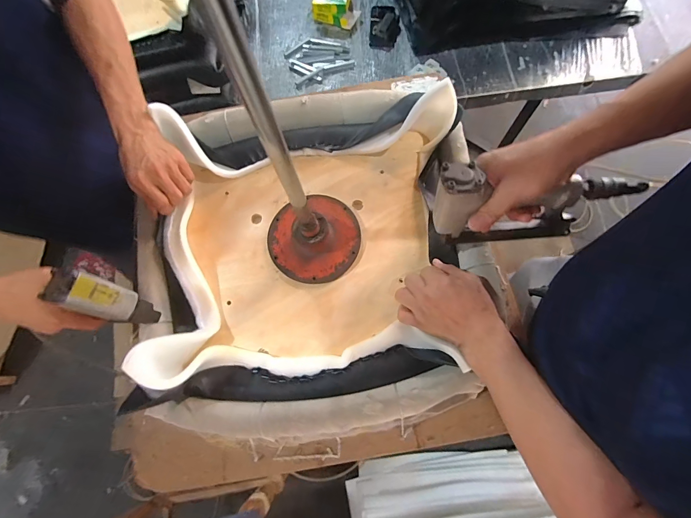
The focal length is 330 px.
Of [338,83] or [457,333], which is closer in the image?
[457,333]

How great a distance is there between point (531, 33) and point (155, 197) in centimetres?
118.7

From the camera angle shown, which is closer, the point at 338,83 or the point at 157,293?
the point at 157,293

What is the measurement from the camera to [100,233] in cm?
64.9

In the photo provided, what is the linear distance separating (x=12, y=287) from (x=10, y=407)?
1686 mm

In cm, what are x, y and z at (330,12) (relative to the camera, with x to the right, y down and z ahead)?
(-4.8, -80.1, 108.2)

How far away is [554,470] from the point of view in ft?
1.05

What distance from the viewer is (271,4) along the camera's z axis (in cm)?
115.5

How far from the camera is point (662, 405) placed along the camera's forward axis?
193 mm

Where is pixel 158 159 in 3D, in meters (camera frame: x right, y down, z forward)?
(-0.273, -0.145, 0.487)

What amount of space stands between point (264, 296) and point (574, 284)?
40.8 cm

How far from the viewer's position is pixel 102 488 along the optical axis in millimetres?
1383

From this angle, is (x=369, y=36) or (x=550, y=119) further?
(x=550, y=119)

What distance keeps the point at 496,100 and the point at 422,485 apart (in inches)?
48.42

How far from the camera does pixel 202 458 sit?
0.50 metres

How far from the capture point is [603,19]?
101.7cm

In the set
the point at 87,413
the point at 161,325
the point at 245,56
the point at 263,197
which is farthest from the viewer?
the point at 87,413

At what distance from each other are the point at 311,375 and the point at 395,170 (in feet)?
1.18

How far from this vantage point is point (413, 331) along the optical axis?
0.47 metres

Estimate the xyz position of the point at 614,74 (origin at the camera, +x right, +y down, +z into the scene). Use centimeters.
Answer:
(80.5, -55.2, 99.5)

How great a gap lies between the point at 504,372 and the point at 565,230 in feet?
0.75

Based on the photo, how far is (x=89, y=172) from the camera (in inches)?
22.07

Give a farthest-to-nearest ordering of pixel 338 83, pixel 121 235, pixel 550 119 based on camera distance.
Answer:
pixel 550 119 > pixel 338 83 > pixel 121 235
